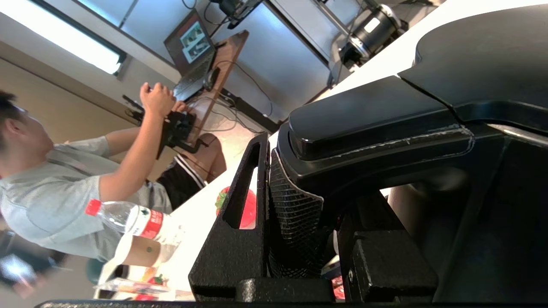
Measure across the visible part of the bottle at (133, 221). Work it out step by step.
Real size ≈ 6.0 cm
Opposite edges: (130, 233), (139, 205)
Apparent size = √((139 - 130)² + (233 - 205)²) = 29 px
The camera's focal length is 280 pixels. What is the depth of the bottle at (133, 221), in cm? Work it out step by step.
Depth = focal length × real size / apparent size = 280 × 6.0 / 29 = 57.9 cm
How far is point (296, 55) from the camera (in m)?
1.749
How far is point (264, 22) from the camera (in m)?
1.555
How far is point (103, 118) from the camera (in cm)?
262.3
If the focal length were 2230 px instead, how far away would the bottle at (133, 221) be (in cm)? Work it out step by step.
Depth = focal length × real size / apparent size = 2230 × 6.0 / 29 = 461.4 cm
